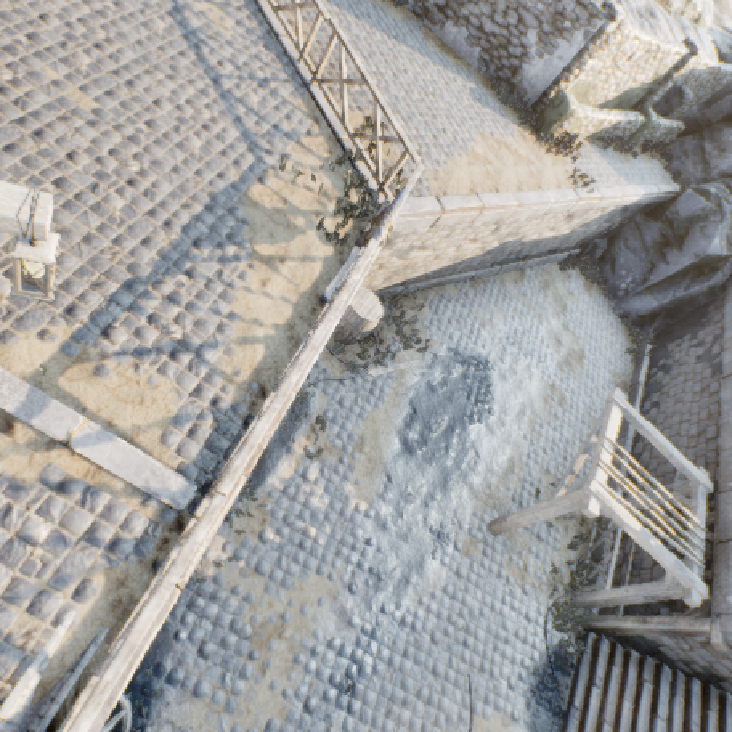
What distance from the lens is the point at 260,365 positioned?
23.3 feet

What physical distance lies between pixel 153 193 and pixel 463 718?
10608 millimetres

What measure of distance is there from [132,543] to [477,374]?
1070 centimetres

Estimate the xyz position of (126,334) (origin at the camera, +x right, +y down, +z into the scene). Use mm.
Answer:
(-2964, -380, 6340)

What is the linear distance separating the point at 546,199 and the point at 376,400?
277 inches

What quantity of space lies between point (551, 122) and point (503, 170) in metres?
3.33

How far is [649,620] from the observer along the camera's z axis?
10.8 meters

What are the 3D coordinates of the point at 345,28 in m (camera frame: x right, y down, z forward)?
(-0.50, -8.28, 12.80)

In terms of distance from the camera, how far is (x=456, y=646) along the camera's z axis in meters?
10.2

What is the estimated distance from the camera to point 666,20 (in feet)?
67.1

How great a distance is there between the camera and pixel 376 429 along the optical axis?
1170cm

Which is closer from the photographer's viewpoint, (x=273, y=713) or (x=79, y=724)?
(x=79, y=724)

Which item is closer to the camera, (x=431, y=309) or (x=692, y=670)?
(x=692, y=670)

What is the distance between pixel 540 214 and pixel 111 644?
13527mm

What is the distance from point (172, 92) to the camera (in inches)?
344

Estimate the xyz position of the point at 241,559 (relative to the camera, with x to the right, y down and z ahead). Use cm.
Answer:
(-219, 340, 893)

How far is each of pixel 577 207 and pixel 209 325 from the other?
12346mm

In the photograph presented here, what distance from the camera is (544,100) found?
1555 centimetres

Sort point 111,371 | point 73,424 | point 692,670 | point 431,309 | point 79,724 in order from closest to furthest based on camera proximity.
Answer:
point 79,724, point 73,424, point 111,371, point 692,670, point 431,309

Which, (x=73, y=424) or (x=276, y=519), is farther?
(x=276, y=519)

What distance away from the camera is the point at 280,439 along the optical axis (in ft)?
34.1

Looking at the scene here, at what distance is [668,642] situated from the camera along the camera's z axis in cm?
1072

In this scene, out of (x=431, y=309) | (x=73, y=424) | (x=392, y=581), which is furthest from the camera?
(x=431, y=309)
